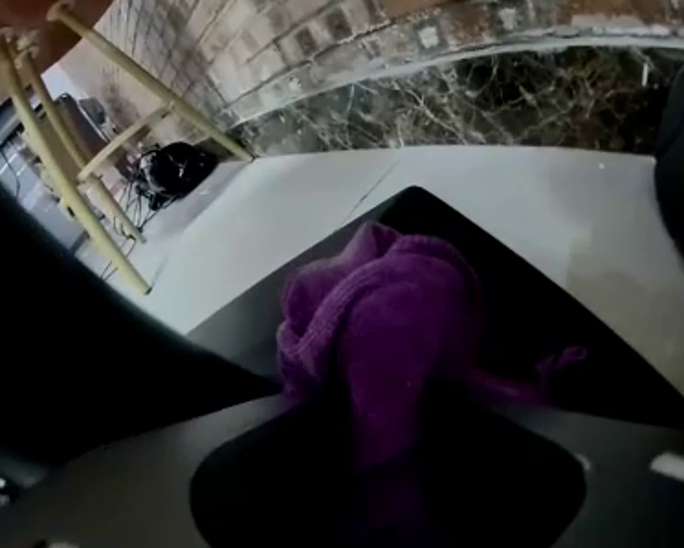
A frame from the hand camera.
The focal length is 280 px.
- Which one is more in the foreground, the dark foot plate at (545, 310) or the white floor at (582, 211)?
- The dark foot plate
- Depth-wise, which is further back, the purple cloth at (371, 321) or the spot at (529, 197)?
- The spot at (529, 197)
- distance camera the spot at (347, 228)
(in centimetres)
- 29.9 centimeters
